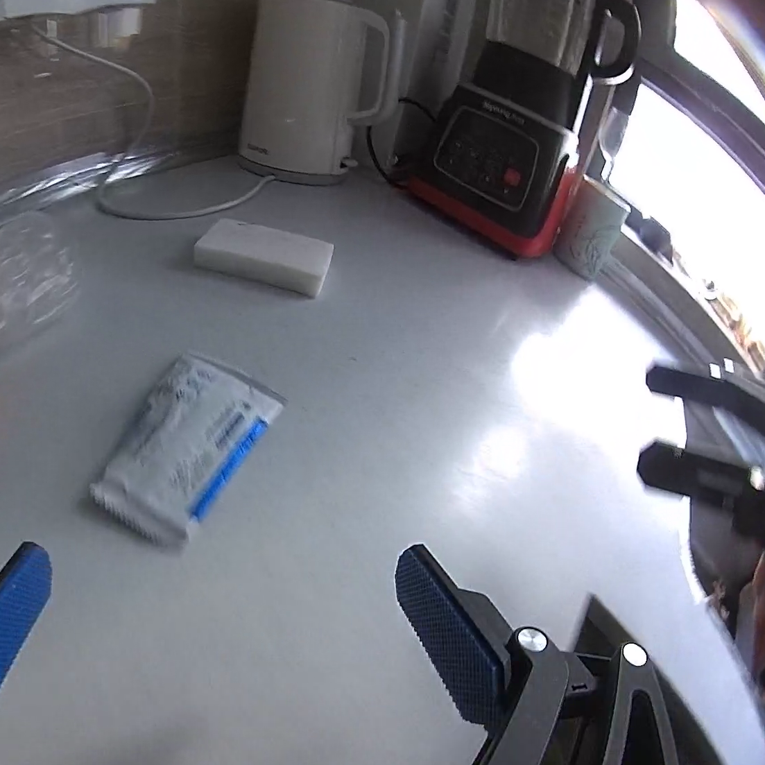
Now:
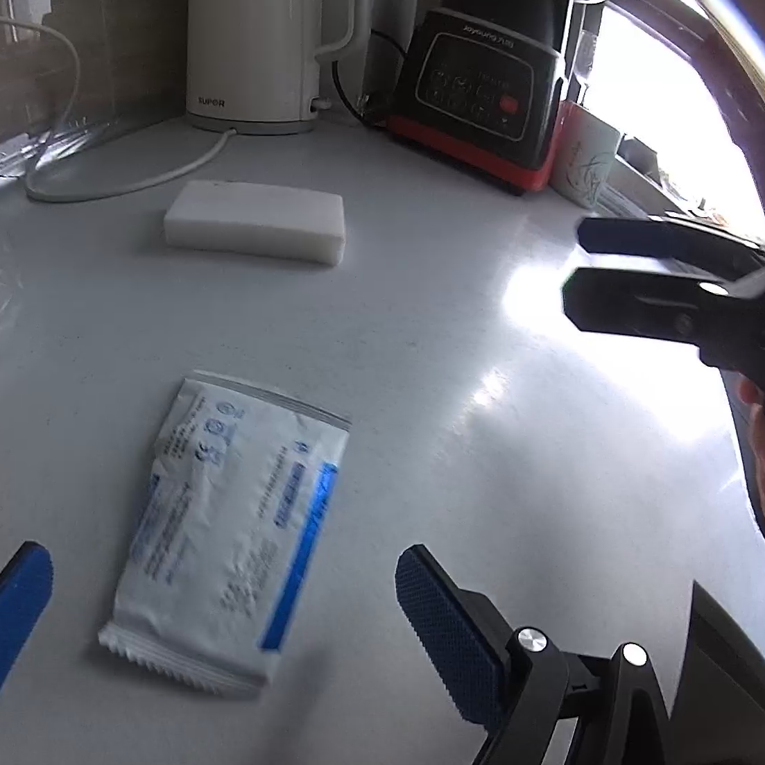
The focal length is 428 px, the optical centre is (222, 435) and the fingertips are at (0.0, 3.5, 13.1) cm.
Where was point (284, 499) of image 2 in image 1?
[225, 431]
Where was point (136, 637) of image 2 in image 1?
[113, 492]
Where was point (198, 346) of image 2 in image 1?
[197, 337]
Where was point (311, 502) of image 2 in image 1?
[242, 437]
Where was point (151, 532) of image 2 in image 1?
[138, 434]
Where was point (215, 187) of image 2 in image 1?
[238, 226]
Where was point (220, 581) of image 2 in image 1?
[172, 469]
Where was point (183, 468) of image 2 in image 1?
[166, 403]
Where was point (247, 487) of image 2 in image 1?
[203, 420]
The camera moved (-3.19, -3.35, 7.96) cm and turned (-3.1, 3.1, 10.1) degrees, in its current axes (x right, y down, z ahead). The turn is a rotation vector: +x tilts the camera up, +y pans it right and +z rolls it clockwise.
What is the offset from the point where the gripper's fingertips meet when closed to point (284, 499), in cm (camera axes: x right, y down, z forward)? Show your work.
Match in image 1: (225, 431)
Lens distortion: small
Corrected for the turn = (225, 431) rotated by (3.1, -3.1, -10.1) degrees = (199, 409)
Parallax in y = 409 - 499 = -90 px
Pixels from centre = 409 - 435 = -26 px
Depth = (focal length * move down - pixels from centre * move ahead) / parallax = (428 * (-3.35) - (-26) * 7.96) / (-90) = (-1433.8 - (-206.96)) / (-90) = -1226.84 / (-90) = 13.6 cm
Right of the camera = (x - centre x) * depth / focal length = (284 - 222) * 13.6 / 428 = 2.0 cm
Down from the camera = (y - centre y) * depth / focal length = (499 - 435) * 13.6 / 428 = 2.0 cm
From the fingertips = (right, down, depth) - fingertips = (2.0, 2.0, 13.6) - (0.0, 3.5, 13.1) = (2.0, -1.5, 0.5) cm
Between the fingers? maybe
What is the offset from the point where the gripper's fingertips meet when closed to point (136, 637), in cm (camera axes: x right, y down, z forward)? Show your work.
Match in image 1: (113, 492)
Lens distortion: too large to triangulate
Depth by eye ≈ 11.5 cm
Right of the camera ≈ -2.5 cm
Down from the camera ≈ 6.0 cm
From the fingertips = (right, down, depth) - fingertips = (-2.5, 6.0, 11.5) - (0.0, 3.5, 13.1) = (-2.5, 2.5, -1.6) cm
Between the fingers? no
